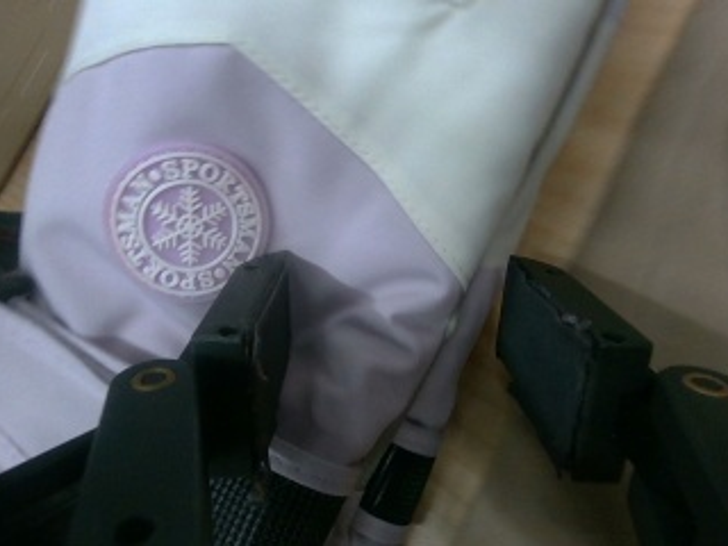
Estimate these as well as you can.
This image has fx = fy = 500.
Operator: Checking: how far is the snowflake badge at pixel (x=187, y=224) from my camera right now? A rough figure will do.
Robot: 4 inches from the camera.
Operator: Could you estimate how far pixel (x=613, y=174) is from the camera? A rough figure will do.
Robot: I'd estimate 5 inches.
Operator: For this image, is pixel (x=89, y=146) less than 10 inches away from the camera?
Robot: yes
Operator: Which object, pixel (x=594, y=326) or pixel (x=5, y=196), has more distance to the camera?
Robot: Farther: pixel (x=5, y=196)
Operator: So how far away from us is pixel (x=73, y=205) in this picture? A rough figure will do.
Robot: Estimated at 4 inches.
